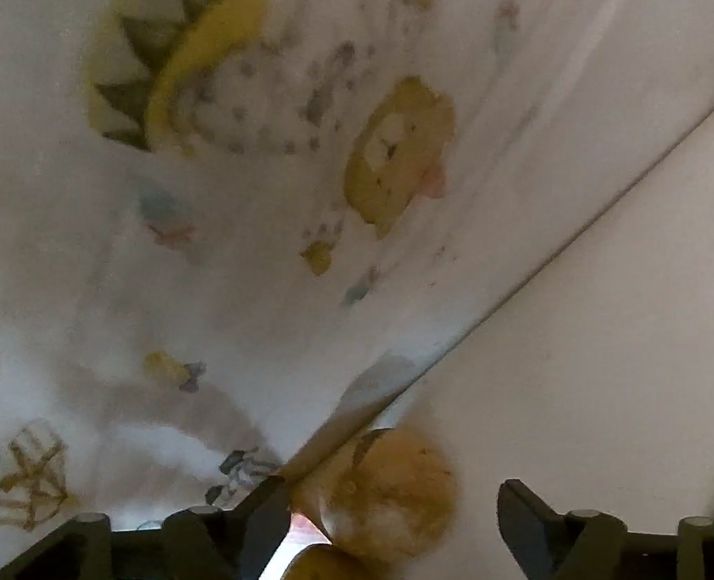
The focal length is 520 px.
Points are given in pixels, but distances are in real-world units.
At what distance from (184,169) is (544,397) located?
15.0 cm

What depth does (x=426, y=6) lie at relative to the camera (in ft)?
0.261

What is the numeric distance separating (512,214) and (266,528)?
129 mm

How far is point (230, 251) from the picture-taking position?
94mm

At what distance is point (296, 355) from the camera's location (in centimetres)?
12.6

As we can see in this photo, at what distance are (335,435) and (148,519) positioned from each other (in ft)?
0.269

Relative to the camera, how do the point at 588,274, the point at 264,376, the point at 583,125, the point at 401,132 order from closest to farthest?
the point at 401,132, the point at 264,376, the point at 583,125, the point at 588,274

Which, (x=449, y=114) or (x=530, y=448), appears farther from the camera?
(x=530, y=448)

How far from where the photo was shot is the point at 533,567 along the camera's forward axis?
9.1 cm

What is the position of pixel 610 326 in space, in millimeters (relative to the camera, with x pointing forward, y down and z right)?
(174, 11, 93)

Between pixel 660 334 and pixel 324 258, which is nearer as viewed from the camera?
pixel 324 258

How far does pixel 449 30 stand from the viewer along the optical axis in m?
0.085

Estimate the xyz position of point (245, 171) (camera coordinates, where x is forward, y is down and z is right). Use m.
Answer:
(0.083, -0.020, -0.018)

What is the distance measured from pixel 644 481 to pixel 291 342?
0.125 m

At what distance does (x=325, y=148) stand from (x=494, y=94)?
1.56 inches

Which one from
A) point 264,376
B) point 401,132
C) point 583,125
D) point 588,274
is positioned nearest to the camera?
point 401,132

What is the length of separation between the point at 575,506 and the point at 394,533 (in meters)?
0.064

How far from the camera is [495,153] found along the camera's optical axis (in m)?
0.113

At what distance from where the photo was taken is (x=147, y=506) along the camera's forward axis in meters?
0.149

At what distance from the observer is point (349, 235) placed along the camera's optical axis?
0.350 feet

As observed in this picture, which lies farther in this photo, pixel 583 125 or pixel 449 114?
pixel 583 125

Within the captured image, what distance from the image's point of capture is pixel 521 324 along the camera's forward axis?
0.193 meters

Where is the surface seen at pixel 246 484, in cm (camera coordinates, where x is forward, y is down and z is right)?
(16.0, 6.3, -3.7)
